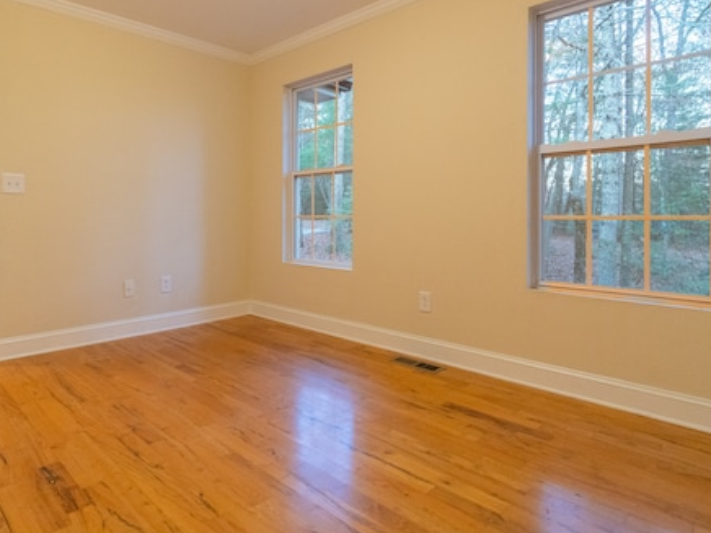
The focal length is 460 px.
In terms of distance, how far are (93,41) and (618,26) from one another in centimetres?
325

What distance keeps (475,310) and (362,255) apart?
3.01 feet

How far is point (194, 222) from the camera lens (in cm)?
380

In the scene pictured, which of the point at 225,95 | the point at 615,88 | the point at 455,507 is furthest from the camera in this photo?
the point at 225,95

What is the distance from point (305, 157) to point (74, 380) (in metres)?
2.39

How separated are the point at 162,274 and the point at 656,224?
324 centimetres

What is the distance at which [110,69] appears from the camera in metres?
3.14

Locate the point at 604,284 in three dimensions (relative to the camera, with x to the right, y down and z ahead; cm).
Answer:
(124, 8, 249)

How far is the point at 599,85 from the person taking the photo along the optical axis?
2448 millimetres

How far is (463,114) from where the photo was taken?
2789mm

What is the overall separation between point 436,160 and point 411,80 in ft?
1.86

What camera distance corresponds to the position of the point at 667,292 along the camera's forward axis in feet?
7.62

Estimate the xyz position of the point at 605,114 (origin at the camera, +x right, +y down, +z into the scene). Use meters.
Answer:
(1.25, -0.77, 2.44)

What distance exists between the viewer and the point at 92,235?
10.4ft

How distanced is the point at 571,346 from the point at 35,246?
3.30m

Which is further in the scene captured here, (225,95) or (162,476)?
(225,95)

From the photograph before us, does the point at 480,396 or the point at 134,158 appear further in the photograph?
the point at 134,158

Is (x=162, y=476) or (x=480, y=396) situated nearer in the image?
(x=162, y=476)

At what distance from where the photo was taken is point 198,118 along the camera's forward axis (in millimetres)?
3734

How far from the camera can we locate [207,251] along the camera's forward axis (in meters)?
3.92

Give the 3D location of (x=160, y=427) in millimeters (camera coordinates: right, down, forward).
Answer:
(-856, 701, 1977)

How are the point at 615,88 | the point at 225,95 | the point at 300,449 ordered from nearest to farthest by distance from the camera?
the point at 300,449, the point at 615,88, the point at 225,95

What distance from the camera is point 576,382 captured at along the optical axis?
8.22 feet
